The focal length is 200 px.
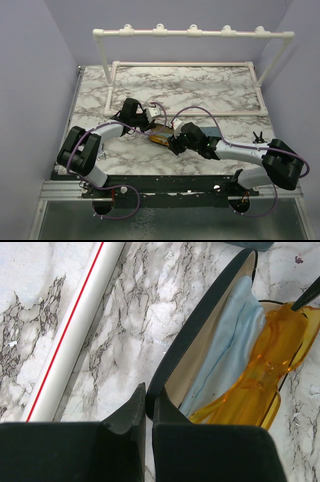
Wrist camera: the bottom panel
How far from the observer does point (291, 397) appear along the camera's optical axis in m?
0.193

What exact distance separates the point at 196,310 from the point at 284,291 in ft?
0.451

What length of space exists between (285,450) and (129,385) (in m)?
0.164

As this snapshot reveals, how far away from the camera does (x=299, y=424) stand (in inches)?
7.46

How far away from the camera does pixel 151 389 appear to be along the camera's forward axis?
116 mm

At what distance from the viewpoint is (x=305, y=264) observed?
0.687ft

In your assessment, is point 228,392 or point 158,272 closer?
point 228,392

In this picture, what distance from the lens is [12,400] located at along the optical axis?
199 mm

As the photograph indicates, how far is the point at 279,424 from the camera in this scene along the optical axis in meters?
0.190

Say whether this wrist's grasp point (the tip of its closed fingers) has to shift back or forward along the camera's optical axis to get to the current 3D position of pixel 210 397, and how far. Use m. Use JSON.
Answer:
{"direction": "forward", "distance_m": 0.019}

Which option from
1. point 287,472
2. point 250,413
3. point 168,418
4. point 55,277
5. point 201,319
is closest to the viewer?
point 168,418

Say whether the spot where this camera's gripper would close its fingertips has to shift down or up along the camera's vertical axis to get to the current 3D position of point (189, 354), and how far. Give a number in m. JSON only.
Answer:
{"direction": "up", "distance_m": 0.026}

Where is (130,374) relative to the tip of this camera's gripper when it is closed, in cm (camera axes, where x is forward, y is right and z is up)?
(5.1, -2.5, 0.9)

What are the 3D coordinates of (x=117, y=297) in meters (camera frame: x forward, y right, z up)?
(0.210, -0.048, 0.072)

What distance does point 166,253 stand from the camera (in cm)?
21.5

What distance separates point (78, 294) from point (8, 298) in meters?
0.098

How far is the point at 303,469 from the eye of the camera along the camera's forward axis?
0.184 m

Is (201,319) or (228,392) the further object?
(228,392)

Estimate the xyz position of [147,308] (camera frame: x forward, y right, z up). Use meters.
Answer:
(0.208, -0.015, 0.060)

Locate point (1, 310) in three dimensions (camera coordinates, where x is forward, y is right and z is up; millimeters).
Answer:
(211, -175, 58)

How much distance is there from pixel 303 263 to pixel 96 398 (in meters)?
0.262

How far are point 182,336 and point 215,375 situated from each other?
0.202 feet

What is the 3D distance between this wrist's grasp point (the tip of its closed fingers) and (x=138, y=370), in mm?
55

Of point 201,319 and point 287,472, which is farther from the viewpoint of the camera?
point 287,472

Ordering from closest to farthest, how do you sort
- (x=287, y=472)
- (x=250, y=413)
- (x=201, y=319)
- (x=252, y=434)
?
(x=252, y=434) → (x=201, y=319) → (x=250, y=413) → (x=287, y=472)

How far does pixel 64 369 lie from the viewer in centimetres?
18.0

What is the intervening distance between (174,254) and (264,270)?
99mm
